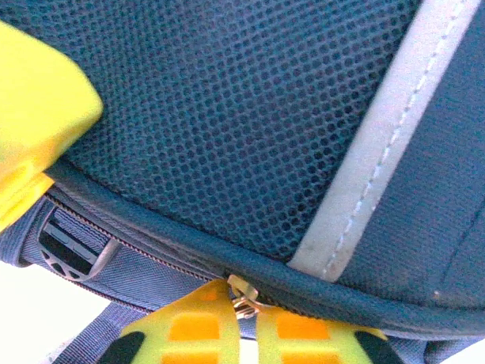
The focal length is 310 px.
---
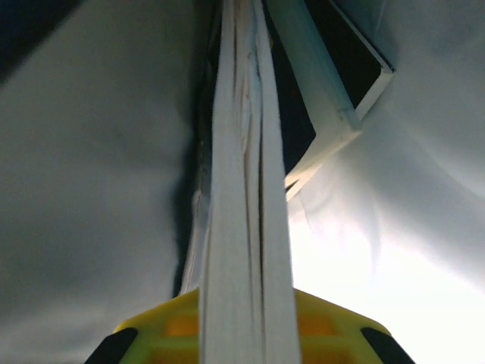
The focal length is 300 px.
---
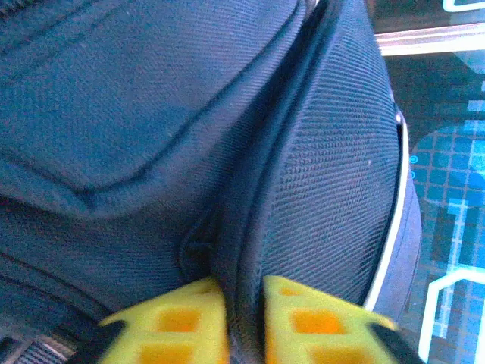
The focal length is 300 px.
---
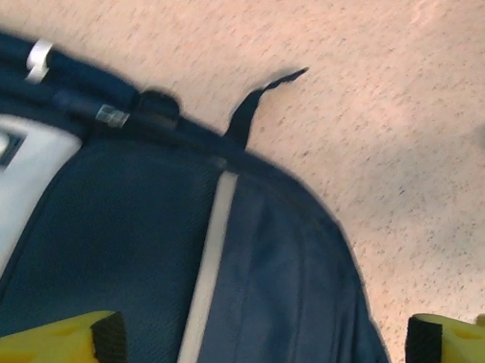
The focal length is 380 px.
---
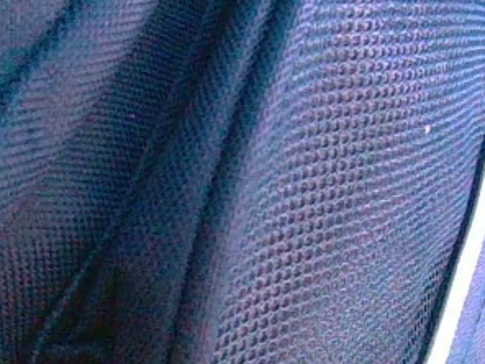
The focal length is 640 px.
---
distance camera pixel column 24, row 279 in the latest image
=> 7.8 cm.
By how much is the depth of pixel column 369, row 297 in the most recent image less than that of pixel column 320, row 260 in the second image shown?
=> 16.6 cm.
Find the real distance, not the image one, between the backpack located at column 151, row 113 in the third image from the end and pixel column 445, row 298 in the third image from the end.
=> 77.0 cm.
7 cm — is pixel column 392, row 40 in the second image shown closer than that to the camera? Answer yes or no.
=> No.
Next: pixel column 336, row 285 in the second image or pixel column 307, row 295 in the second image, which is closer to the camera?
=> Pixel column 307, row 295 in the second image.
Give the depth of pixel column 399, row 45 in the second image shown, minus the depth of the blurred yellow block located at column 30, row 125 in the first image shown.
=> 9.4 cm.
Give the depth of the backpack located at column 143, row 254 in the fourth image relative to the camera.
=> 21.2 cm.
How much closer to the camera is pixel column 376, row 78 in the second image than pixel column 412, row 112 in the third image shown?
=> 53.4 cm.
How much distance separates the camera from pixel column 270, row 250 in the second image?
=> 6.5 cm.
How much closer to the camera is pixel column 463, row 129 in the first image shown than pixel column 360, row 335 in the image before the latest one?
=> 16.5 cm.
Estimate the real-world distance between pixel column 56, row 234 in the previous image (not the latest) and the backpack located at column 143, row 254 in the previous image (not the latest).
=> 4.9 cm.
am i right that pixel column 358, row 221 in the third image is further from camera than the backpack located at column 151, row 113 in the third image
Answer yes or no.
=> Yes.
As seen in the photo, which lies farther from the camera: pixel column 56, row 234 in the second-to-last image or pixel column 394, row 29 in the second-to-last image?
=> Pixel column 394, row 29 in the second-to-last image.
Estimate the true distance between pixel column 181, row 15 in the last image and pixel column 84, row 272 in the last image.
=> 3.6 cm.
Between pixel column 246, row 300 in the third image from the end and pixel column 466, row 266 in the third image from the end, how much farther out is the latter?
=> 54.1 cm.
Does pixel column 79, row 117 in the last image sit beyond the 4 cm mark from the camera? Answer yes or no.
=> Yes.
